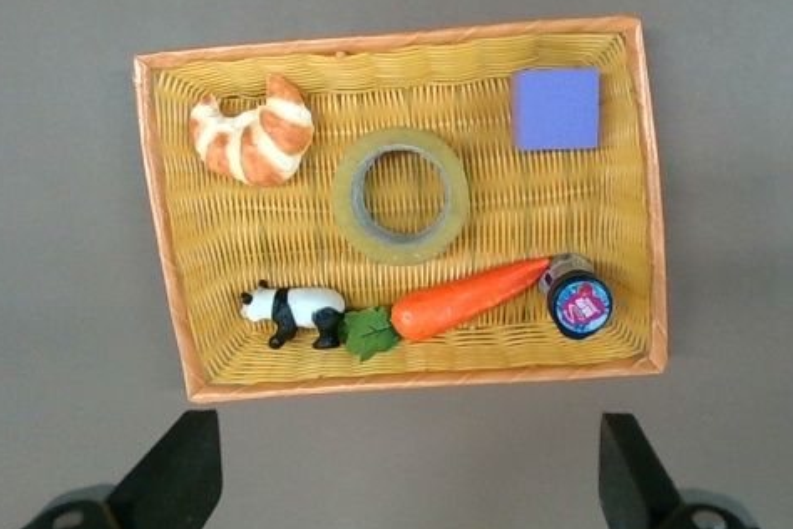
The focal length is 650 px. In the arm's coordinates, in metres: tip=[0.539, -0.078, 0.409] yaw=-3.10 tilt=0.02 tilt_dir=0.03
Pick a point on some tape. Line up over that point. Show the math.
Tape: pixel (383, 245)
Spot straight below the gripper: (445, 244)
Error right in the image: about -0.049 m
Error up in the image: about 0.000 m
Image right, in the arm's axes = (cos(yaw), sin(yaw)) = (cos(-3.10), sin(-3.10)) = (-0.999, -0.042)
Image up, in the arm's axes = (-sin(yaw), cos(yaw)) = (0.042, -0.999)
Move = error right * image right + error up * image up = -0.049 * (-0.999, -0.042) + 0.000 * (0.042, -0.999) = (0.049, 0.002) m
Goal = tip + move = (0.539, -0.078) + (0.049, 0.002) = (0.588, -0.076) m
Length of the move = sqrt(0.049^2 + 0.002^2) = 0.049 m
Lined up before the move (within 0.02 m)? 0.049 >= 0.02, so no
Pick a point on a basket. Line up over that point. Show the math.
Basket: pixel (228, 233)
Spot straight below the gripper: (445, 244)
Error right in the image: about -0.192 m
Error up in the image: about 0.007 m
Image right, in the arm's axes = (cos(yaw), sin(yaw)) = (cos(-3.10), sin(-3.10)) = (-0.999, -0.042)
Image up, in the arm's axes = (-sin(yaw), cos(yaw)) = (0.042, -0.999)
Move = error right * image right + error up * image up = -0.192 * (-0.999, -0.042) + 0.007 * (0.042, -0.999) = (0.192, 0.001) m
Goal = tip + move = (0.539, -0.078) + (0.192, 0.001) = (0.731, -0.077) m
Length of the move = sqrt(0.192^2 + 0.001^2) = 0.192 m
Lined up before the move (within 0.02 m)? 0.192 >= 0.02, so no
